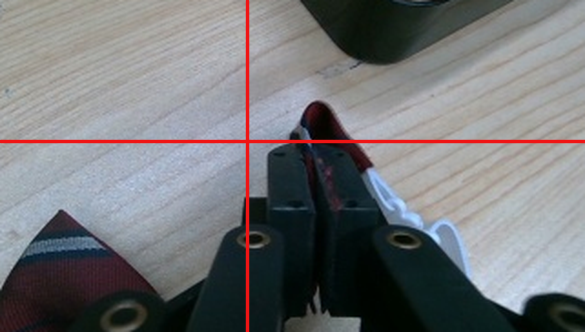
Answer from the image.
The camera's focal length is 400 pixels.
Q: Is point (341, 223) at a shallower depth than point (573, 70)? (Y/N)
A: Y
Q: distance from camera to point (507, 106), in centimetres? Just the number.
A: 14
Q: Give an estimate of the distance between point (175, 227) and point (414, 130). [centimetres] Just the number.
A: 8
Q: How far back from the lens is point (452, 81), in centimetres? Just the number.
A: 14
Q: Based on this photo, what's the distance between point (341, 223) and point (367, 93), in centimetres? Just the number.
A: 7
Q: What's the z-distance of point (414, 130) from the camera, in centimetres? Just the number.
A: 13
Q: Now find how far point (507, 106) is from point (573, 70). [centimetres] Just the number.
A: 3
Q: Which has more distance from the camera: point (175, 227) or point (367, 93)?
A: point (367, 93)
